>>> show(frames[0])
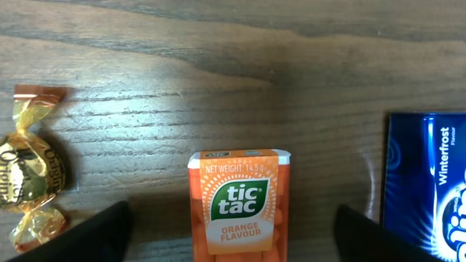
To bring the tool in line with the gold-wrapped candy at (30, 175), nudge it left.
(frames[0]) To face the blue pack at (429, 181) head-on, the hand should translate 76 mm right and 19 mm up.
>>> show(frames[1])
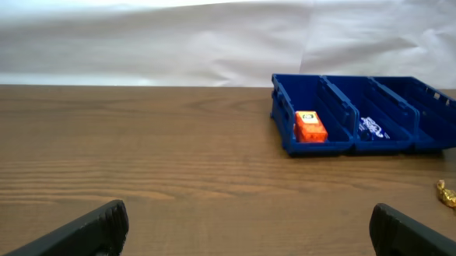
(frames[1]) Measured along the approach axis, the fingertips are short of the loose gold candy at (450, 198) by 198 mm.
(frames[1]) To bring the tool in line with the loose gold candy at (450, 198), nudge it right.
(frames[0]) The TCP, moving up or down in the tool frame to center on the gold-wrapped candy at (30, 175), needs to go 25 mm up.
